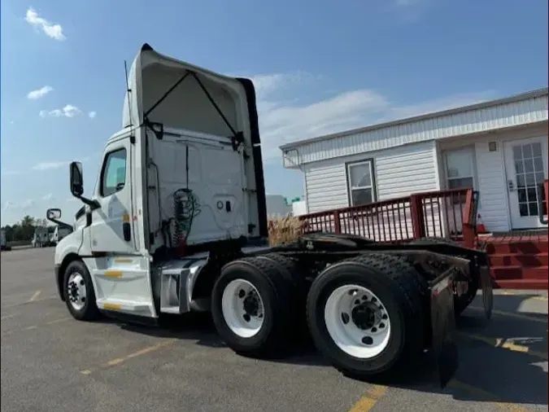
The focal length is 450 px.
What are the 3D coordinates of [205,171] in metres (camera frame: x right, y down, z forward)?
(-1.01, -0.51, 6.62)

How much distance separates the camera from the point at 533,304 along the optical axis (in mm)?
6465

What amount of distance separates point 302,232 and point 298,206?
8.42 metres

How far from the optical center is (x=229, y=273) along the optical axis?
4941mm

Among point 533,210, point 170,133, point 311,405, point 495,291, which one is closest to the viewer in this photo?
point 311,405

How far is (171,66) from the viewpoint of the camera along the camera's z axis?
6.21 metres

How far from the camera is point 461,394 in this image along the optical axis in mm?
3613

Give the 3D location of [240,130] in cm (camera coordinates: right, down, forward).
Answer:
(-55, -121, 725)

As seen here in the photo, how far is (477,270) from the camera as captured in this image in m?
5.41

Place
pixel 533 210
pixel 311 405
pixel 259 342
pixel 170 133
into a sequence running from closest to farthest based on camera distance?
pixel 311 405 < pixel 259 342 < pixel 170 133 < pixel 533 210

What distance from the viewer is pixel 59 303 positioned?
922 cm

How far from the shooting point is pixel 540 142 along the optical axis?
10438mm

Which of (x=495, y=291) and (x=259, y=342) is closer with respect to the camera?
(x=259, y=342)

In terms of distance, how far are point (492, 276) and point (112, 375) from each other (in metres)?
5.20

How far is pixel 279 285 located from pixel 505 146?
8653 millimetres

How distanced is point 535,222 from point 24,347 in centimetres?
1064

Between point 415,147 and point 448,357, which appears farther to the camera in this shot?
point 415,147

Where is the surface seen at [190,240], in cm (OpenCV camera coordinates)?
(-116, 48, 629)

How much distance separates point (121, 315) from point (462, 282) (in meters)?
4.47

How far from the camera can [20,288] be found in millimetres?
12070

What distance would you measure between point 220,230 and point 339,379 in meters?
3.27

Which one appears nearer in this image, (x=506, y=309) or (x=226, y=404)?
(x=226, y=404)

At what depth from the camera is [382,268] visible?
391cm
